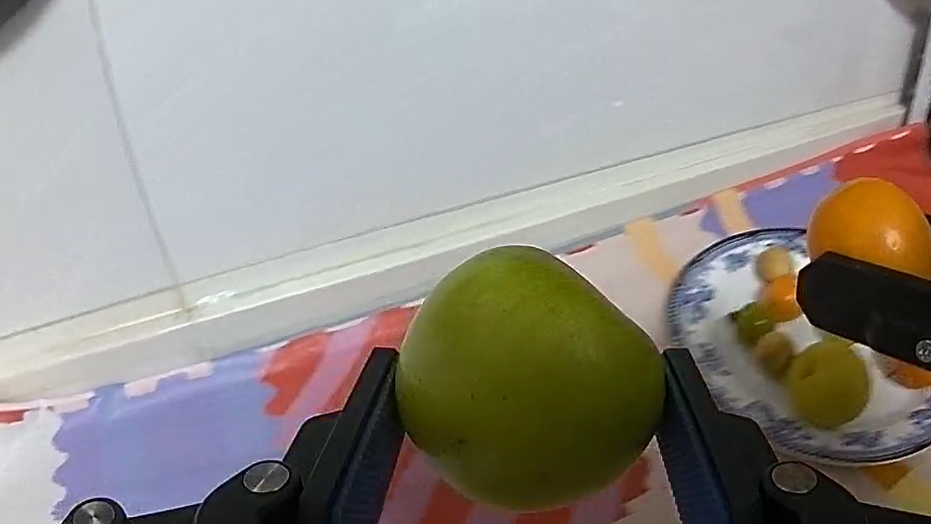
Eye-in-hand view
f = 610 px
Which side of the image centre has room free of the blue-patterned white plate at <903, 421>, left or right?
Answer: left
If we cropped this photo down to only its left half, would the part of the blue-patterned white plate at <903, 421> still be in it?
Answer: no
